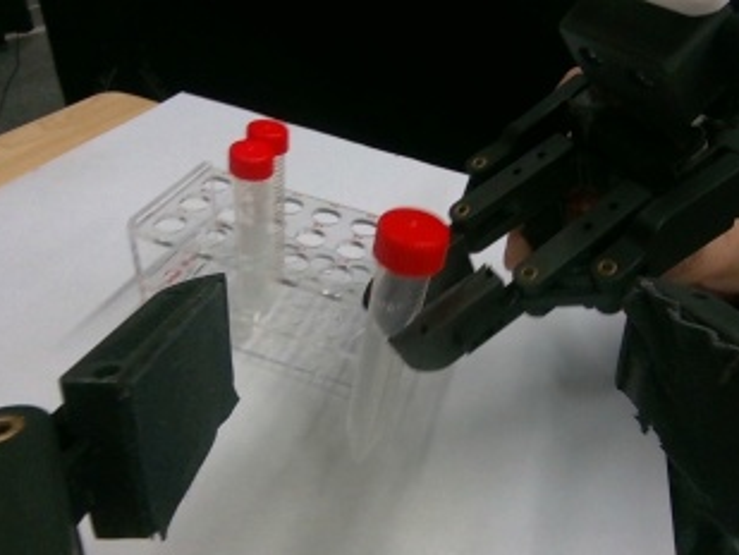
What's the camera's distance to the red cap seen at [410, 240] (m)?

The depth is 0.144 metres.

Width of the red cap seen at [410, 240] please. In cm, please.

Around 2.0 centimetres across.

